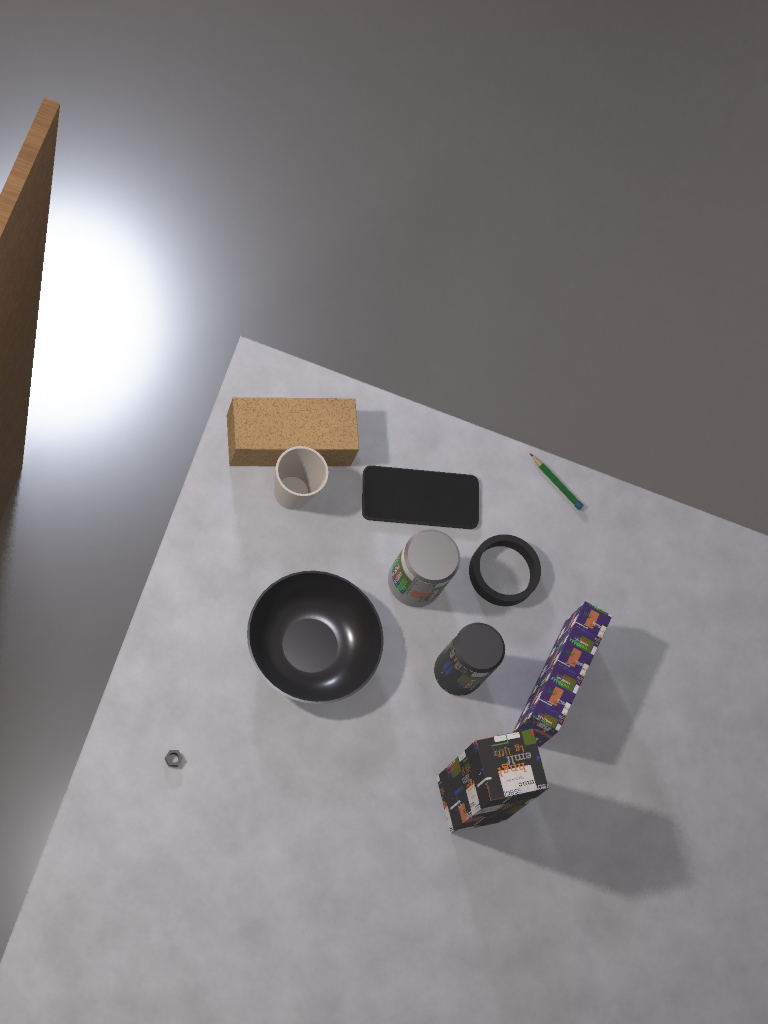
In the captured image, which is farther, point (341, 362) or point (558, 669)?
point (341, 362)

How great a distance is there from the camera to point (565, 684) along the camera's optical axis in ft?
8.39

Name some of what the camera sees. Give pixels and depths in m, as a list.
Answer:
- cup (299,476): 2.669 m
- bowl (315,637): 2.604 m

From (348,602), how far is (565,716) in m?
0.32

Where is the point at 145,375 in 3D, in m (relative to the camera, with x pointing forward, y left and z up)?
(3.578, 0.426, 0.244)

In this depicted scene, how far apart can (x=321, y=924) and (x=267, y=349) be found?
30.65 inches

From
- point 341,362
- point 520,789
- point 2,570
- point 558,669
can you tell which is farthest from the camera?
point 341,362

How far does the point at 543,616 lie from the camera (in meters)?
2.68

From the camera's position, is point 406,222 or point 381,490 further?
point 406,222

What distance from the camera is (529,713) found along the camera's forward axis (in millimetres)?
2560

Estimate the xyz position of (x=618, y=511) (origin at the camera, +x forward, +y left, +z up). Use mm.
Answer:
(2759, -323, 1)

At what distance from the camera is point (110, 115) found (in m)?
3.74

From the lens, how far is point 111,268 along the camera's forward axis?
11.925 ft

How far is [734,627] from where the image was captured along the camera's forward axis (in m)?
2.73

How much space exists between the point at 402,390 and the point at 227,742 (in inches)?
49.89

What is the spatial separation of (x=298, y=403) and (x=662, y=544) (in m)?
0.54

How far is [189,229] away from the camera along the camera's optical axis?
3694 millimetres

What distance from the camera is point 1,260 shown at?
2.35 metres
